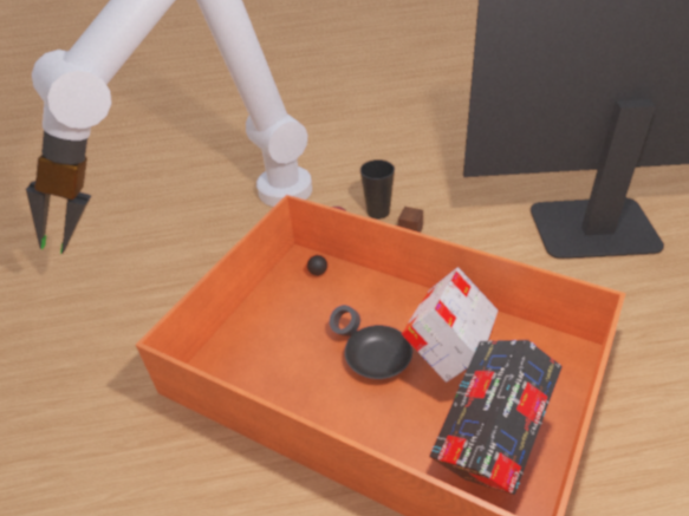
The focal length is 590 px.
Q1. Is the camera more than 50 cm away from the bowl @ (378, 352)? Answer in JSON.
A1. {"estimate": true}

Q2. Is the box @ (496, 413) further back in the scene than the monitor @ (598, 95)? Answer in JSON.
A2. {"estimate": false}

Q3. Between the point at (335, 295) and the point at (312, 188), what's closest to the camera? Answer in JSON.
A3. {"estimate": "point at (335, 295)"}

Q4. I'm trying to tell which is farther from the camera, the point at (235, 418) or the point at (343, 261). Answer in JSON.
A4. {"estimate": "point at (343, 261)"}

Q5. In terms of distance to the camera, which is greater: the point at (524, 181) or the point at (474, 451)? Answer in JSON.
A5. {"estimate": "point at (524, 181)"}

Q6. What distance separates the point at (624, 211) from the camera? Report lengths in centimeters. Roughly is fine. Answer in JSON.
A6. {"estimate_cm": 118}

Q7. Estimate, in the real 3D scene, the distance from the box @ (496, 413) to the bowl @ (378, 352). Report lengths in centimeters. Roughly is fine. Answer in JSON.
A7. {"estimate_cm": 29}

